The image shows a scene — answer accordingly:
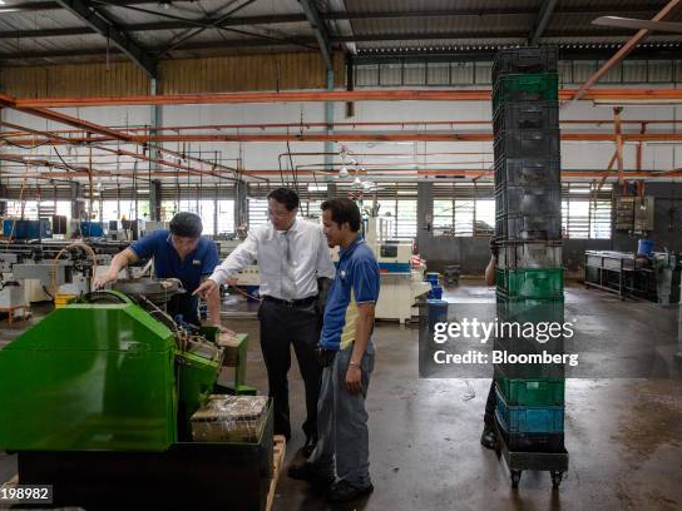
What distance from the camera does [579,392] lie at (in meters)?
4.06

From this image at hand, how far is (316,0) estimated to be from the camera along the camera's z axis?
903 cm

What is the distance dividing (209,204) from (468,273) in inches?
293

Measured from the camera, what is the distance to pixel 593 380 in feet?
14.5

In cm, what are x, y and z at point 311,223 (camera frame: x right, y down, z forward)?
(-18, -19, 285)

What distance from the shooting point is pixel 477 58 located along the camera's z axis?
36.4 ft

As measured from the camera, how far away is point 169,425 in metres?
1.59

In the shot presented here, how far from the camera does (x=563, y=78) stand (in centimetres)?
1107

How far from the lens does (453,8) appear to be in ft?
30.4

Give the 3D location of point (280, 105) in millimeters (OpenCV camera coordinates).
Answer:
(-1558, -3848, 12172)

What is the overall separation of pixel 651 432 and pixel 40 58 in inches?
567

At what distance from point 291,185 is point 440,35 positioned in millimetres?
4956

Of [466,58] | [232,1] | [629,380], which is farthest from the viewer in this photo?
[466,58]

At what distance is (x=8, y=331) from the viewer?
610cm

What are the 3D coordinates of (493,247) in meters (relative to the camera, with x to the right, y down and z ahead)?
(0.88, -0.05, 2.70)

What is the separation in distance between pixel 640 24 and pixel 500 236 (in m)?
1.44

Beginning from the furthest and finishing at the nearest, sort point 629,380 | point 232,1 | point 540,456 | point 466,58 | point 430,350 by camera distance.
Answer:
1. point 466,58
2. point 232,1
3. point 430,350
4. point 629,380
5. point 540,456

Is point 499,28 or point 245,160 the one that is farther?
point 245,160

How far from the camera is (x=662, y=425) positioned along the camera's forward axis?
3.32 m

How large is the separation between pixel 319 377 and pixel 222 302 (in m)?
6.14

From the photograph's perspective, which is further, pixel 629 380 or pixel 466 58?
pixel 466 58

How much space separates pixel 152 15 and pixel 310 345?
9933 mm

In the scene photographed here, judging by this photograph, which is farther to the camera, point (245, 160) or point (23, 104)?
point (245, 160)
